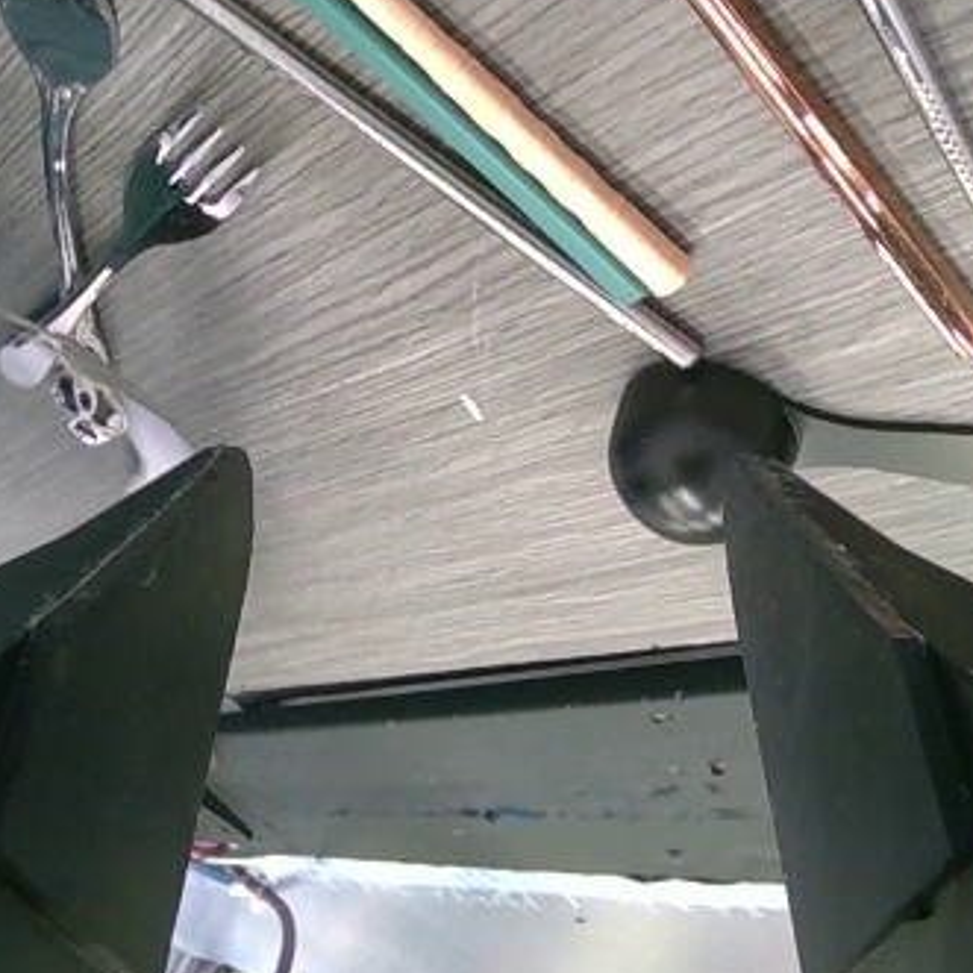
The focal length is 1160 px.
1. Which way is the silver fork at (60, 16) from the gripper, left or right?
Should be left.
